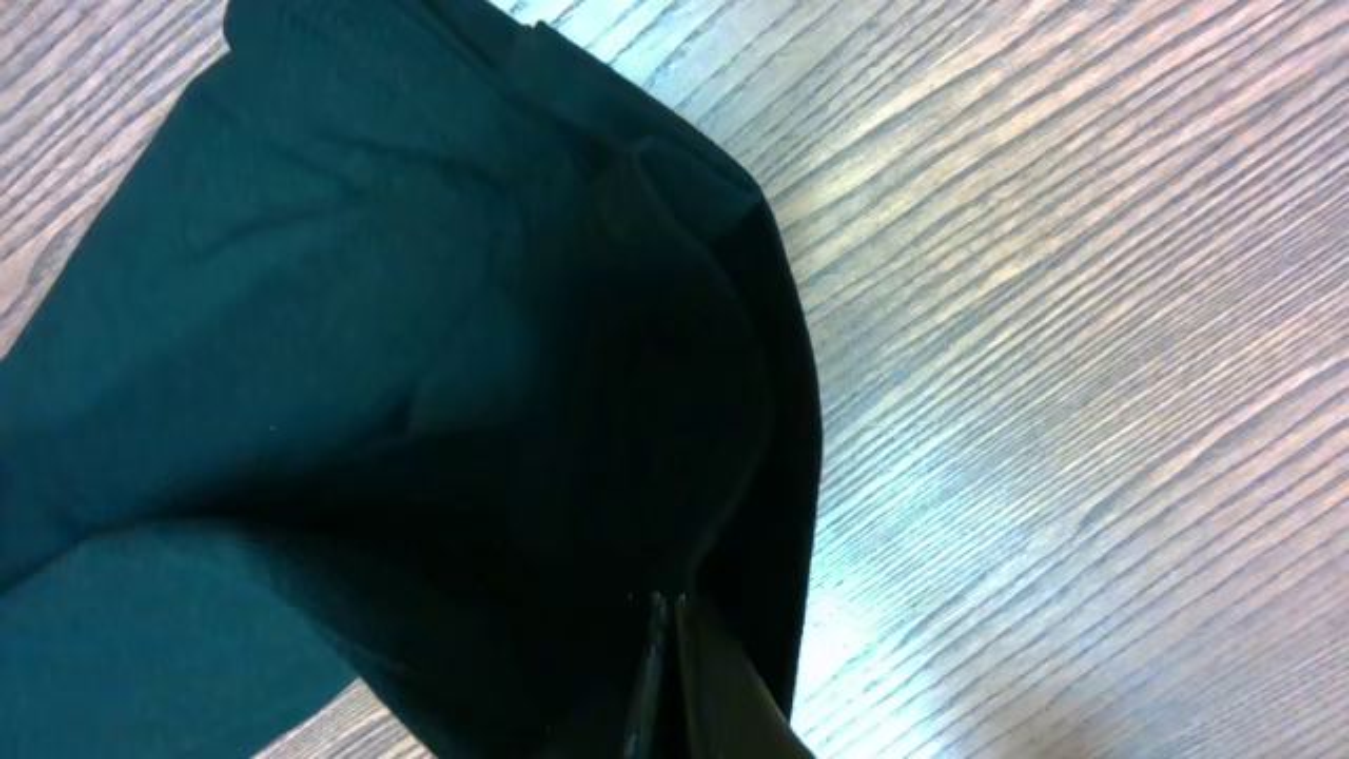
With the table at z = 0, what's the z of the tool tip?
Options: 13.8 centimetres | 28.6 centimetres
13.8 centimetres
